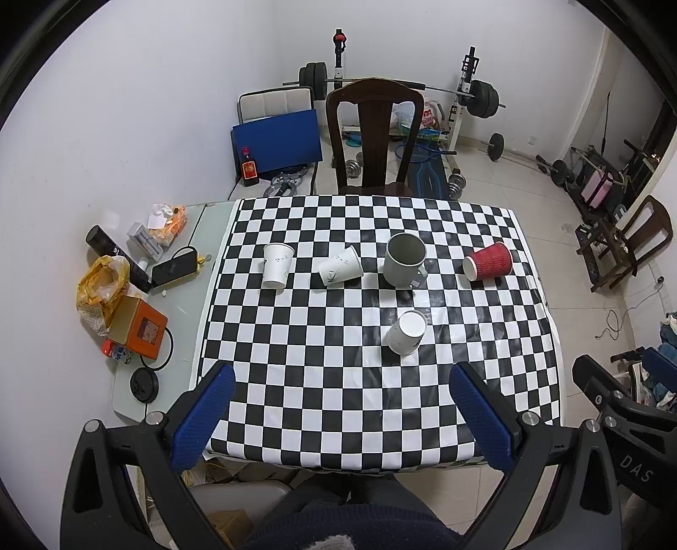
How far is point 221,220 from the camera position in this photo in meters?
0.69

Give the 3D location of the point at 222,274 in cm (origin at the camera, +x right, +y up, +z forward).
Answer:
(-29.4, 2.8, 60.2)

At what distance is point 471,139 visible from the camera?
2032mm

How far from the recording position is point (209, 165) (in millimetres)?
916

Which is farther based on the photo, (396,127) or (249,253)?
(396,127)

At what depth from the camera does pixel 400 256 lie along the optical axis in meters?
0.56

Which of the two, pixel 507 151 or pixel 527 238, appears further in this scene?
pixel 507 151

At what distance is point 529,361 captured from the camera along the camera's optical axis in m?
0.47

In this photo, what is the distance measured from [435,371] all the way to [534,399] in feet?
0.88

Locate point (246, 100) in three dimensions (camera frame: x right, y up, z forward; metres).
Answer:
(-0.485, 0.961, 1.029)

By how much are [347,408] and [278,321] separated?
9.11 inches

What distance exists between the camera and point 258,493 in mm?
578

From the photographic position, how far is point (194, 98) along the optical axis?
66.5 centimetres

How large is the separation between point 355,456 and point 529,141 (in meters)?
3.04

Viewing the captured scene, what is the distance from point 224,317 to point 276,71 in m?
1.89

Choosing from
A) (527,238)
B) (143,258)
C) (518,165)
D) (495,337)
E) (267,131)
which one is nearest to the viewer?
(495,337)

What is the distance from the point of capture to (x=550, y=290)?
1.32 metres

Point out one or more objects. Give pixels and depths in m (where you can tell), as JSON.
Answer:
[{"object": "upright grey mug", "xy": [403, 259]}, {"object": "checkered tablecloth", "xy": [338, 380], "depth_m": 0.480}, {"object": "phone", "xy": [175, 268], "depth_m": 0.591}, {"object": "orange box", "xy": [137, 328], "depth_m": 0.432}, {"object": "dark wooden chair", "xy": [374, 140], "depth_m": 1.000}, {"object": "upright white paper cup", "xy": [278, 265], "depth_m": 0.543}]
